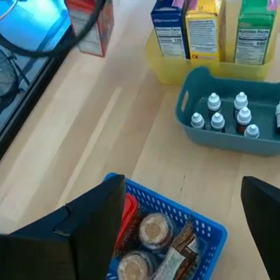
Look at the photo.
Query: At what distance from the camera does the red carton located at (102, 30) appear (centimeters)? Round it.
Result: 36 cm.
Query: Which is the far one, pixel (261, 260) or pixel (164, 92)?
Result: Pixel (164, 92).
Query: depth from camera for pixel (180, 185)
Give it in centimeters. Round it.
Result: 34 cm.
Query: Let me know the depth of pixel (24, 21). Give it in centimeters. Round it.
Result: 236 cm.
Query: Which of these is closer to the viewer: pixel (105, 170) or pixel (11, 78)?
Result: Pixel (105, 170).
